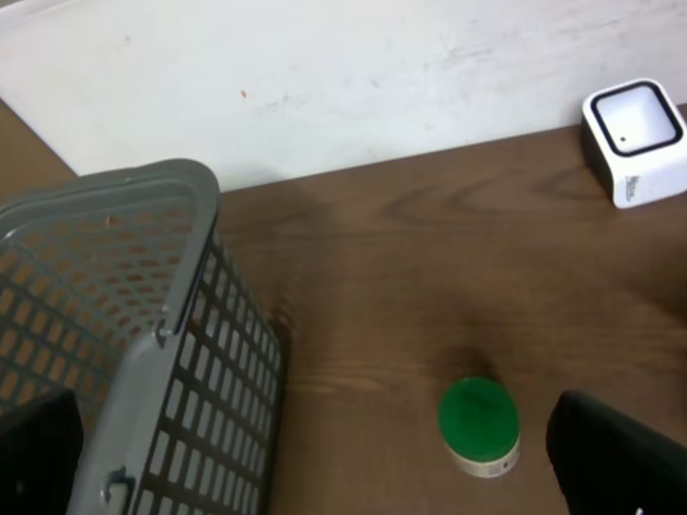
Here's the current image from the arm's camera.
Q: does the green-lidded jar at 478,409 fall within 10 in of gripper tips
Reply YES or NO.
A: NO.
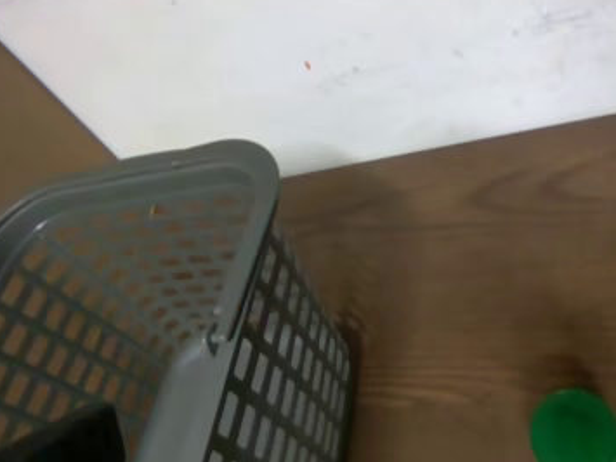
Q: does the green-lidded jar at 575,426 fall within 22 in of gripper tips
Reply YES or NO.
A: YES.
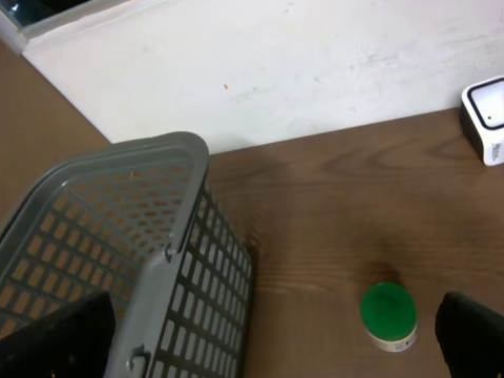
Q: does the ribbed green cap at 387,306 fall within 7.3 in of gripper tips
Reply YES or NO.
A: NO.
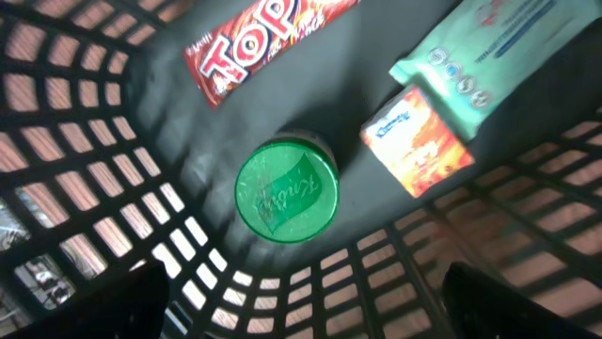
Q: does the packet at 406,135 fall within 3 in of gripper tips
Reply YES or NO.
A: NO.
